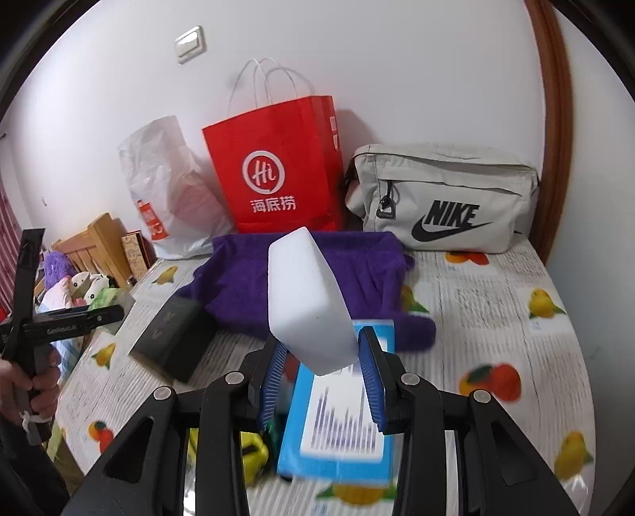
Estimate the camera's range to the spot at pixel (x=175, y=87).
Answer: Around 41.2 cm.
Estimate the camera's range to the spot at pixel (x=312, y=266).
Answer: Around 11.5 cm.
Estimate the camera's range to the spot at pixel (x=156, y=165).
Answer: Around 36.7 cm.
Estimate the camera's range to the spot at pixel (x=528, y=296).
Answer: Around 27.9 cm.
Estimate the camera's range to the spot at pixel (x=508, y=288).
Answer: Around 30.3 cm.
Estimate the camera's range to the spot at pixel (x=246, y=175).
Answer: Around 41.8 cm.
